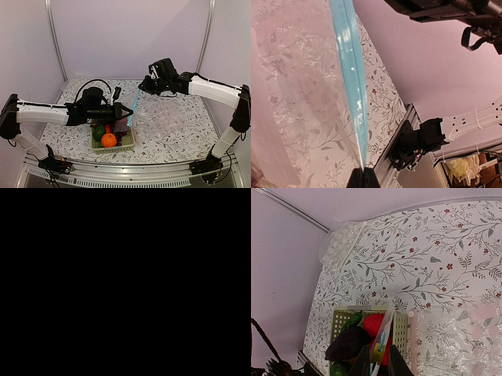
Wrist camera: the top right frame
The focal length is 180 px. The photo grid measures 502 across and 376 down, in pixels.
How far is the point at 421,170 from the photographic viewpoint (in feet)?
2.042

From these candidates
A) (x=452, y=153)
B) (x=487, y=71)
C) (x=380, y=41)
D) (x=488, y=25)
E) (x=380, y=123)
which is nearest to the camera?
(x=488, y=25)

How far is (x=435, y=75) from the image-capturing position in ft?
2.171

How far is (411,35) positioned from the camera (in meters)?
0.640

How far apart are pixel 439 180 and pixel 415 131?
409 millimetres

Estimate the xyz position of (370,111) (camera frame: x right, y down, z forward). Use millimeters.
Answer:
(-15, 45, 482)

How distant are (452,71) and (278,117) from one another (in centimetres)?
58.7

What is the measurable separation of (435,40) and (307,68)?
1.524 ft

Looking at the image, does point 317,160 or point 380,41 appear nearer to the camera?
point 317,160

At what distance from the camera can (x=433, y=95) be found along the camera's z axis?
2.272 feet

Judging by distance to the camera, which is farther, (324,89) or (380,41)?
(380,41)

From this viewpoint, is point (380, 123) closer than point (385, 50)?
Yes

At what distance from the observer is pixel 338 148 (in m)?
0.346

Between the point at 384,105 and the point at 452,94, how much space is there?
29.2 centimetres

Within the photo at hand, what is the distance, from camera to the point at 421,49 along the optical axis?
0.645 meters

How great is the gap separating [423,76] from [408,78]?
60 mm

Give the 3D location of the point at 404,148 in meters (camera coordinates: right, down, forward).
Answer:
(0.082, 0.159, 0.515)

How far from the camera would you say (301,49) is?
1.143 feet

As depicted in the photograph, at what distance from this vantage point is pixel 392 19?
642 millimetres

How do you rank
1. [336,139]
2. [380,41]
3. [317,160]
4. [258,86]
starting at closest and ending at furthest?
[258,86] → [317,160] → [336,139] → [380,41]

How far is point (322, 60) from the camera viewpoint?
0.390 metres

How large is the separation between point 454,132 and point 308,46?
0.413 m

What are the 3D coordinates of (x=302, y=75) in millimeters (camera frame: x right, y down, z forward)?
(-143, -35, 329)
